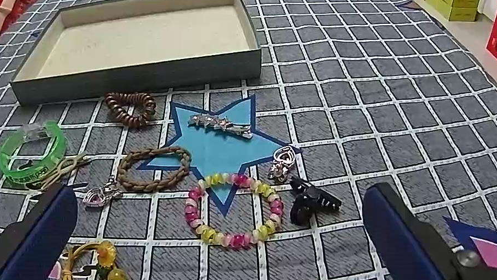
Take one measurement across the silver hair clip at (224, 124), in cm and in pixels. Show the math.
True size ≈ 5.8 cm
Edge pixels: (191, 117), (250, 131)
Size in the image = √((250 - 191)² + (131 - 117)²) = 61 px
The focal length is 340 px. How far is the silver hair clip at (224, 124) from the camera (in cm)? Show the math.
Depth = focal length × true size / size in the image = 340 × 5.8 / 61 = 32.3 cm
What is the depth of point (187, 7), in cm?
52.3
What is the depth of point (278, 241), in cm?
21.7
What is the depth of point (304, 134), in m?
0.297
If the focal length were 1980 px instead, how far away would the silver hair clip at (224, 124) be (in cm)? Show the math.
Depth = focal length × true size / size in the image = 1980 × 5.8 / 61 = 188.3 cm
